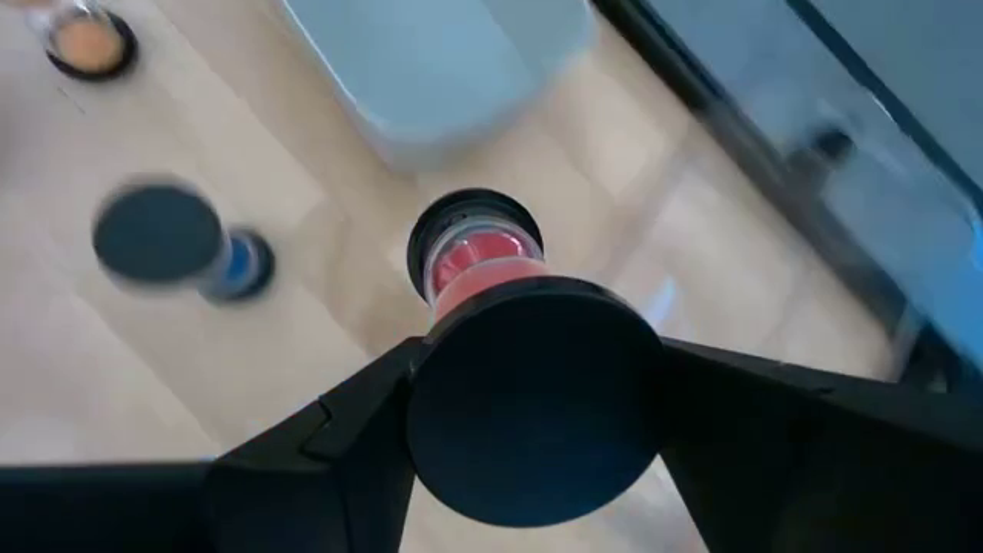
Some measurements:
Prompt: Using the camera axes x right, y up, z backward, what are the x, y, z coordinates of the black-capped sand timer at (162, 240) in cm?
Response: (-13.3, 1.5, -20.1)

